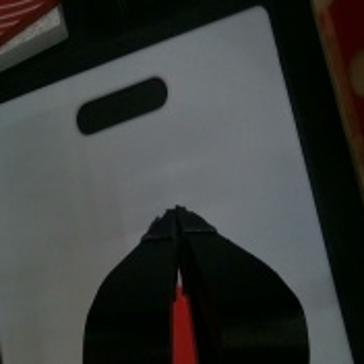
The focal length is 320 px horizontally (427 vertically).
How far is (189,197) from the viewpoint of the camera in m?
0.27

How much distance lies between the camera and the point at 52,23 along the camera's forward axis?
0.893ft

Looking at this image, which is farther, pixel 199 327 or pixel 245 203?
pixel 245 203

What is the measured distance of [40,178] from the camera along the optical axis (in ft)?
0.90

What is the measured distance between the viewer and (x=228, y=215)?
0.27 meters

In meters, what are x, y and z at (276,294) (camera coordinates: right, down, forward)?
(0.022, 0.020, 0.079)

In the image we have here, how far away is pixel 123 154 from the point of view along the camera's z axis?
0.903 feet

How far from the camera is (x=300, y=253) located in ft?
0.87

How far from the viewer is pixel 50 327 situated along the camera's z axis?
0.26m

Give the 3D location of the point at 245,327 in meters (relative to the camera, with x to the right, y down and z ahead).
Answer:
(0.014, 0.024, 0.072)

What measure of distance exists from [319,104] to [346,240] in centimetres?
8.7

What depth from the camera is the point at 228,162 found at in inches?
10.79

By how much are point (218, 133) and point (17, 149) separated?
17.6 cm

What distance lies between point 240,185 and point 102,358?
215 mm

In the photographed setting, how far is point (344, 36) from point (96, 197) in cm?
22.2

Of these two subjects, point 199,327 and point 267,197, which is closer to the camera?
point 199,327
